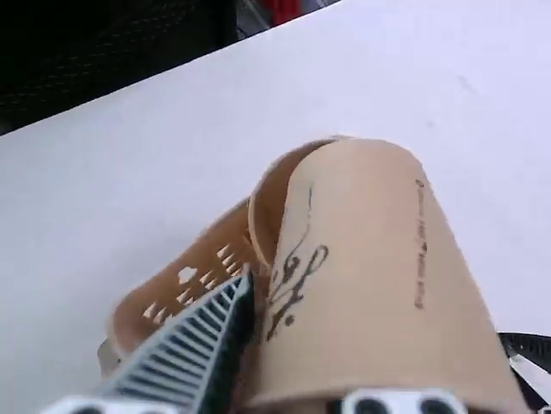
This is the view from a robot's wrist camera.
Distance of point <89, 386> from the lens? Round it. 29 cm.
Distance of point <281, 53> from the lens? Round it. 38 cm.
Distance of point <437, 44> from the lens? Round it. 39 cm.
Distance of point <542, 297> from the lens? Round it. 31 cm.
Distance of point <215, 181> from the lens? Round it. 34 cm.
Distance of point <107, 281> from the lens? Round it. 31 cm.
